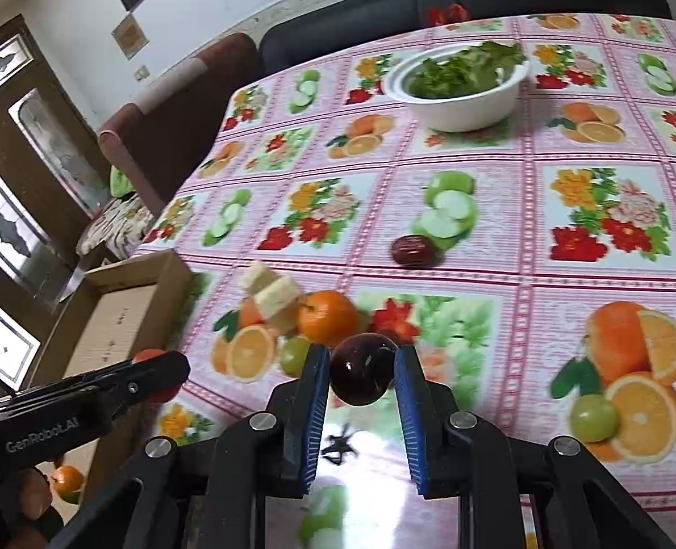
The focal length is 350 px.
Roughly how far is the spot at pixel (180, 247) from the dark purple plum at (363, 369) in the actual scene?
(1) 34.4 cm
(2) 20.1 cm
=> 1
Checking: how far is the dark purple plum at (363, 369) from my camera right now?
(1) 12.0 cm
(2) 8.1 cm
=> 1
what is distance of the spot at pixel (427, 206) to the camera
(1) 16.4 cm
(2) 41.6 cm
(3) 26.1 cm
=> 3
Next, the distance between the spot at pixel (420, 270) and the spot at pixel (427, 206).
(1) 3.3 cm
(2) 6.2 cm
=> 2
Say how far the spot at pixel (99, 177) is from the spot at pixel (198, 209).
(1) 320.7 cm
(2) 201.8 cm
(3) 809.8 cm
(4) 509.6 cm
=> 1
